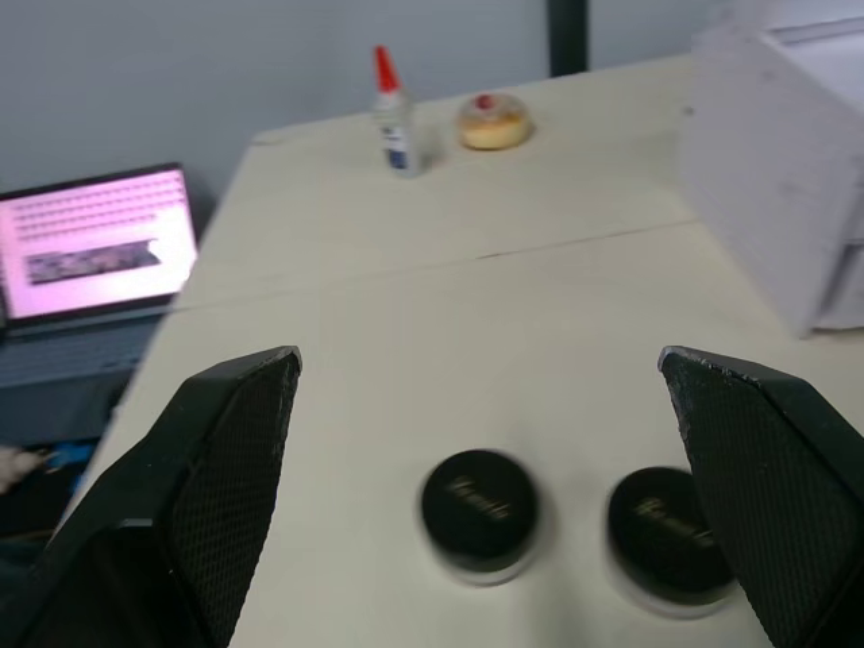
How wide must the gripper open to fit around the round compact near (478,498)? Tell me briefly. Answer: That'd be about 49 mm.
